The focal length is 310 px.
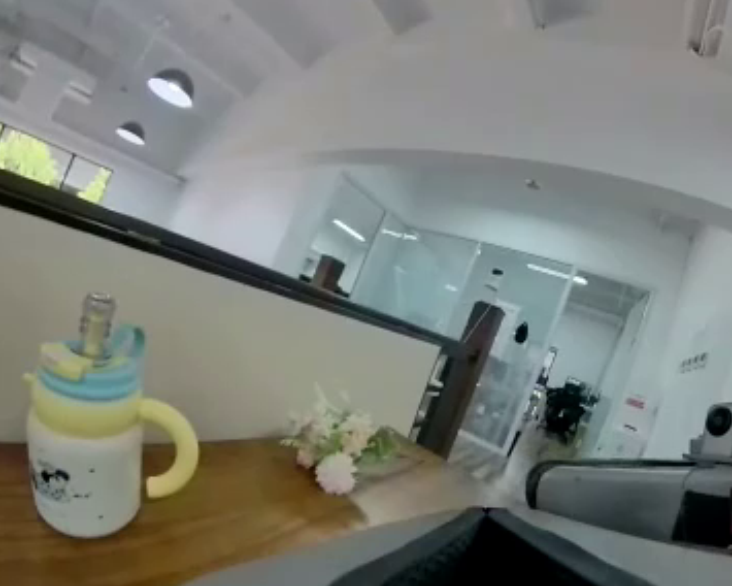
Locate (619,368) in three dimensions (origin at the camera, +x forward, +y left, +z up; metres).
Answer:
(2.532, -2.698, -0.749)

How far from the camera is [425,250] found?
407.0 cm

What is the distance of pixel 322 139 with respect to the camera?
9.576 feet

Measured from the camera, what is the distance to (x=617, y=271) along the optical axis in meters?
2.52

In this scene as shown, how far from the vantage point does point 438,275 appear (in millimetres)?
3865

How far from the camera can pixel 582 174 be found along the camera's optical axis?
1.42m

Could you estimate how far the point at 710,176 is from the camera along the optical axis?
92.5 cm

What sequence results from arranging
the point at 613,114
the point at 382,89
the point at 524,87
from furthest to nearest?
the point at 382,89 > the point at 524,87 > the point at 613,114

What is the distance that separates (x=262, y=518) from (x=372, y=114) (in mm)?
2859

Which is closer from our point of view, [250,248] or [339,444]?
[339,444]

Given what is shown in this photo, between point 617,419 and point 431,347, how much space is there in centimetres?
193.1

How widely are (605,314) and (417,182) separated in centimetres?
296.1

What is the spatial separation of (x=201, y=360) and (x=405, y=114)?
2.43 meters

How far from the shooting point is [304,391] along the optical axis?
63.5 centimetres

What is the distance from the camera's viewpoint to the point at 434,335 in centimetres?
104.0

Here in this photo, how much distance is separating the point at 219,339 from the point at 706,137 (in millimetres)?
2220

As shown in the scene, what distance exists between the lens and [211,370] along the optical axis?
1.626 feet

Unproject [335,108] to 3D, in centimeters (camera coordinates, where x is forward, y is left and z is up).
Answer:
(297.1, 37.5, 174.1)

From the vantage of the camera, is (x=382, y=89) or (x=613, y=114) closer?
(x=613, y=114)

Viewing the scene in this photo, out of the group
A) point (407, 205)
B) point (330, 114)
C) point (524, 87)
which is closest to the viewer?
point (524, 87)

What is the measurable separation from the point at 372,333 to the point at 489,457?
277.0 cm

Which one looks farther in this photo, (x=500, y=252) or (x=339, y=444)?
(x=500, y=252)

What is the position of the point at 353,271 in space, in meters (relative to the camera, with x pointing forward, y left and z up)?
(4.085, 0.157, 0.271)
